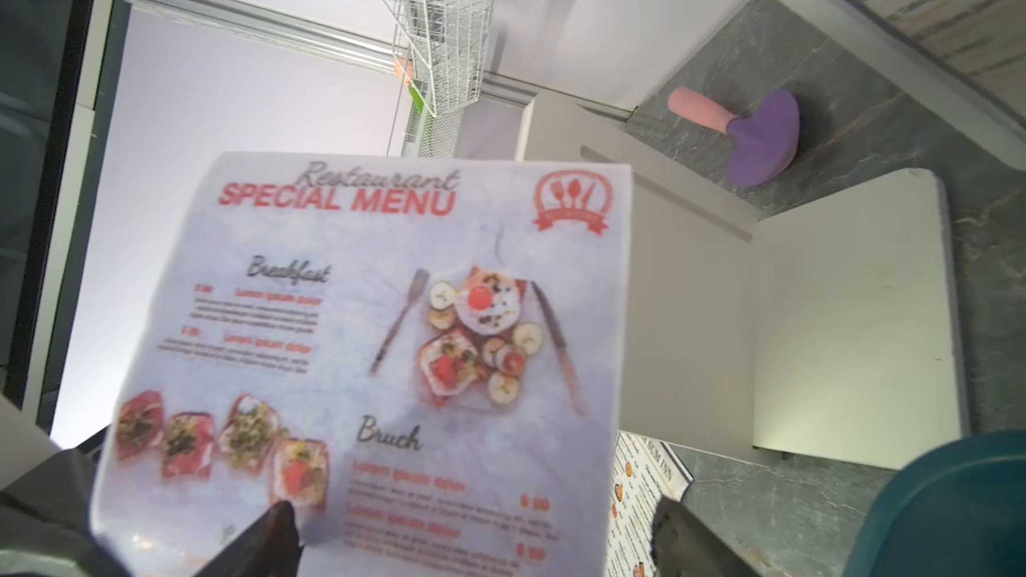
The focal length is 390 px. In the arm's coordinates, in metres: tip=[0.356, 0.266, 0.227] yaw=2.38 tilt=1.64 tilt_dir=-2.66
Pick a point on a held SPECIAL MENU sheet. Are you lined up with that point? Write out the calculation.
Held SPECIAL MENU sheet: at (371, 340)
Spot straight below the gripper: (475, 526)
Error right in the picture ≈ 0.034 m (as if seen from straight overhead; perspective puts the point's pixel left of the landing spot)
Error up in the picture ≈ 0.012 m
Picture right, in the arm's axes = (cos(yaw), sin(yaw)) = (cos(2.38), sin(2.38)) = (-0.724, 0.690)
Picture up, in the arm's axes = (-sin(yaw), cos(yaw)) = (-0.690, -0.724)
Move = error right × picture right + error up × picture up = 0.034 × (-0.724, 0.690) + 0.012 × (-0.690, -0.724) = (-0.033, 0.015) m
New position = tip + move = (0.356, 0.266) + (-0.033, 0.015) = (0.323, 0.281) m
Length of the move = √((-0.033)² + 0.015²) = 0.036 m
Lined up (within 0.02 m)? 0.036 ≥ 0.02, so no
